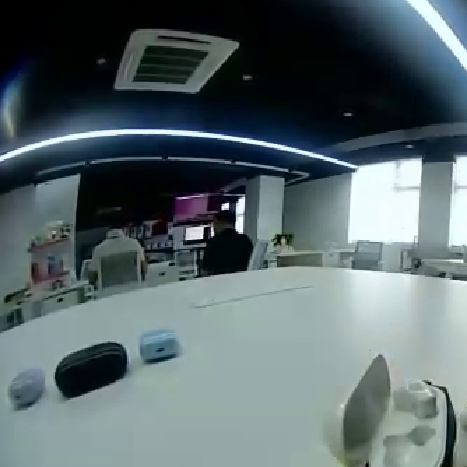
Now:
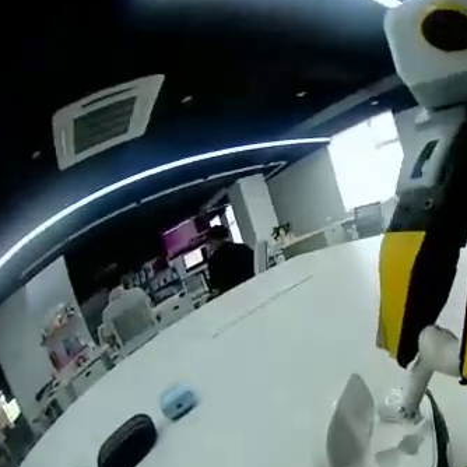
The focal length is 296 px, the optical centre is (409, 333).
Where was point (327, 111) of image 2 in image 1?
[365, 140]
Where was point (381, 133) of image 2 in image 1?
[405, 178]
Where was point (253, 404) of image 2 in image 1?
[238, 374]
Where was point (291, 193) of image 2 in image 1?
[303, 207]
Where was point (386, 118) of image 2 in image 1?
[415, 165]
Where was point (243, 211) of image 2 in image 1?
[254, 208]
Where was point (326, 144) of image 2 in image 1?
[352, 171]
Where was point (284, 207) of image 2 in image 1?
[292, 218]
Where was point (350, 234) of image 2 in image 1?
[345, 263]
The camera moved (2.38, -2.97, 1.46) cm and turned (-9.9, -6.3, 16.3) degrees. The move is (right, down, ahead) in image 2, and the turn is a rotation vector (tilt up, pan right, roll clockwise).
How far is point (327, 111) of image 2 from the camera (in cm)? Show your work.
Same point in image 1: (365, 140)
Lens distortion: too large to triangulate
Depth by eye ≈ 360.6 cm
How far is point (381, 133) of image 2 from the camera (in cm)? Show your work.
Same point in image 1: (405, 178)
Lens distortion: too large to triangulate
Depth by eye ≈ 438.8 cm
